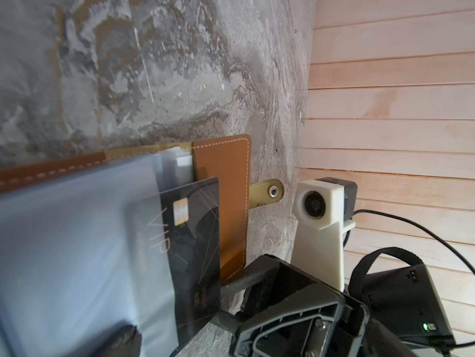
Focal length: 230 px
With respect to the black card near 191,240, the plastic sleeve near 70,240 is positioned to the left in the frame.
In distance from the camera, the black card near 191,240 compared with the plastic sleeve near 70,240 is farther.
